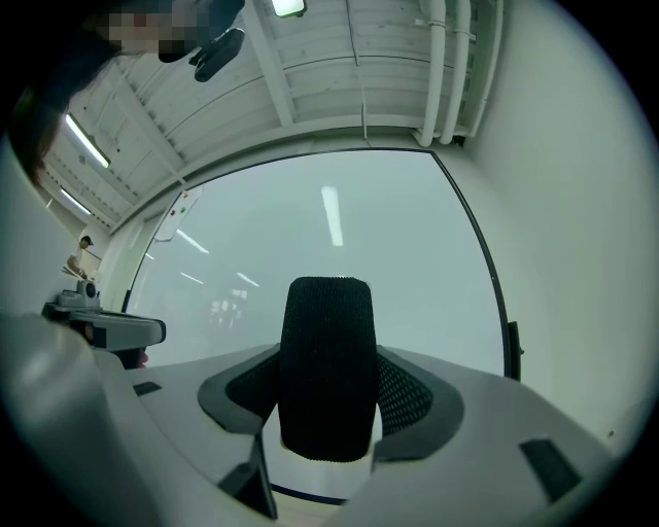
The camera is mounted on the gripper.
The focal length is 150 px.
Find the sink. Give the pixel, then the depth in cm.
I can't find the sink in this picture.
Find the black eraser and give the pixel.
(327,359)
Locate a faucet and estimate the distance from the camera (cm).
This photo doesn't show any faucet.
